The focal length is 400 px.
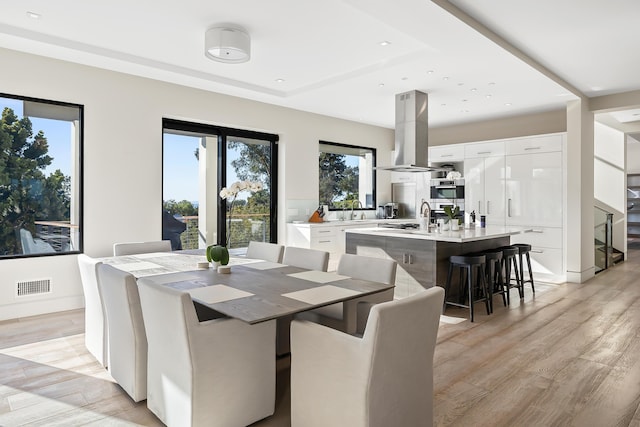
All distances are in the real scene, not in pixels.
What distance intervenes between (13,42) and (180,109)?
69.0 inches

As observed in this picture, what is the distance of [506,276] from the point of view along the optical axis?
4773 millimetres

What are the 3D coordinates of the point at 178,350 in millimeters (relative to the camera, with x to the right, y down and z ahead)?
(-665, 644, 1894)

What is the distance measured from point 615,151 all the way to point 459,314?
6297 millimetres

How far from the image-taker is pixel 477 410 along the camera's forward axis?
2.29 metres

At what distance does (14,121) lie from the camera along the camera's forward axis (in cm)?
401

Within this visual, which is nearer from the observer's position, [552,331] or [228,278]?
[228,278]

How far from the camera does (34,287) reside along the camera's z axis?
4.06 m

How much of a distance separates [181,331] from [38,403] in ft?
4.09

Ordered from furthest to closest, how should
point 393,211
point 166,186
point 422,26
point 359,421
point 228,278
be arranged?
point 393,211, point 166,186, point 422,26, point 228,278, point 359,421

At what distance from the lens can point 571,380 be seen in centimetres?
268

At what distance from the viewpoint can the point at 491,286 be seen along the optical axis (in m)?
4.45

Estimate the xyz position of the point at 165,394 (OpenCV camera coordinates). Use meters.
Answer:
(-0.78, 0.92, 2.04)

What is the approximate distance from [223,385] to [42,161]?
3.56 metres

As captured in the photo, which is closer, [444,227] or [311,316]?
[311,316]

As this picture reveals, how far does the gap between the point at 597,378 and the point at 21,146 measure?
5.36m

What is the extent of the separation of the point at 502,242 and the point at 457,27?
2.95m

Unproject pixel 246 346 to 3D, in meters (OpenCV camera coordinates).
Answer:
(-0.37, 0.67, 2.02)

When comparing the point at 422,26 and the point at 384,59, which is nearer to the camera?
the point at 422,26

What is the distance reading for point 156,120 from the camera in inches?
191

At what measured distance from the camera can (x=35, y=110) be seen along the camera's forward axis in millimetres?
4113

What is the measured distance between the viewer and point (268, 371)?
2.12 meters

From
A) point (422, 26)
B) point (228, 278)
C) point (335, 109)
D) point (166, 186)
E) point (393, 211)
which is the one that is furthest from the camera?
point (393, 211)
